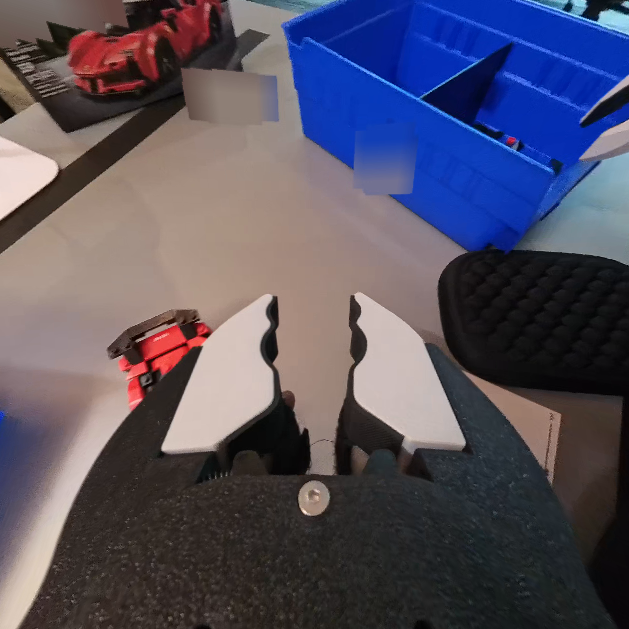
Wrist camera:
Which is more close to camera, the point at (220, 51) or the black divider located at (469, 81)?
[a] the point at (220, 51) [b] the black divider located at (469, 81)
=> b
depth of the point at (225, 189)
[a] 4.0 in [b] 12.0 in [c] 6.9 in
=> b
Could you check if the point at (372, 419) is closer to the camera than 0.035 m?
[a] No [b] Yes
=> a
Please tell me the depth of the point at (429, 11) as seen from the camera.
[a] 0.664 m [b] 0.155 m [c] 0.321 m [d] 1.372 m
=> c
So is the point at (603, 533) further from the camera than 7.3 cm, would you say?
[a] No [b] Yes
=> b
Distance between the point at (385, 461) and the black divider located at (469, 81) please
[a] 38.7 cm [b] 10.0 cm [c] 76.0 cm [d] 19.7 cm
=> a
